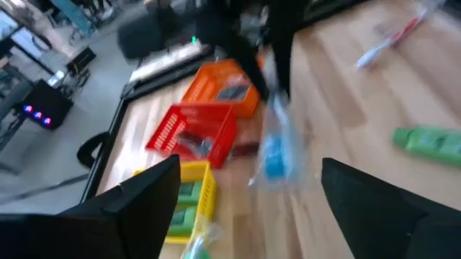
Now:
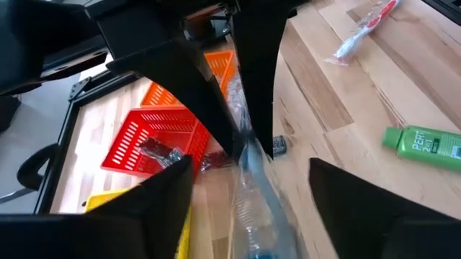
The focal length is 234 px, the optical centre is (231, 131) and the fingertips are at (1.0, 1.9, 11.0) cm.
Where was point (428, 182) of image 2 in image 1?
[432, 176]
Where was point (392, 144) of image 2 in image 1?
[400, 142]
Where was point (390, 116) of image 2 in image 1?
[403, 117]
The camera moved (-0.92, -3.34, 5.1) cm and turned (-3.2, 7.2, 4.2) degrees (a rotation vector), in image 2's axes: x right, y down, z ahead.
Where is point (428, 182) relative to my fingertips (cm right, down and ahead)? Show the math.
In image 1: (432, 176)
Lens distortion: small
Corrected for the turn = (432, 176) rotated by (3.2, -7.2, -4.2) degrees = (386, 147)
Disparity in x = 386 - 428 = -42 px
Pixels from centre = 386 - 231 = 155 px
Depth = (focal length · move right - pixels from centre · move ahead) / disparity = (234 · (-0.92) - 155 · 5.1) / (-42) = (-215.28 - 790.5) / (-42) = -1005.78 / (-42) = 23.9 cm
Right of the camera ≈ 20.4 cm
Down from the camera ≈ 5.2 cm
Offset = (right, down, depth) - fingertips = (20.4, 5.2, 23.9) - (1.0, 1.9, 11.0) = (19.4, 3.3, 12.9) cm
Between the fingers? no
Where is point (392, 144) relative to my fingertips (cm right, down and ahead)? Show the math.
In image 1: (400, 142)
Lens distortion: small
Corrected for the turn = (400, 142) rotated by (3.2, -7.2, -4.2) degrees = (359, 118)
Disparity in x = 359 - 392 = -33 px
Pixels from centre = 359 - 231 = 128 px
Depth = (focal length · move right - pixels from centre · move ahead) / disparity = (234 · (-0.92) - 128 · 5.1) / (-33) = (-215.28 - 652.8) / (-33) = -868.08 / (-33) = 26.3 cm
Right of the camera ≈ 18.3 cm
Down from the camera ≈ 1.4 cm
Offset = (right, down, depth) - fingertips = (18.3, 1.4, 26.3) - (1.0, 1.9, 11.0) = (17.3, -0.5, 15.3) cm
Between the fingers? no
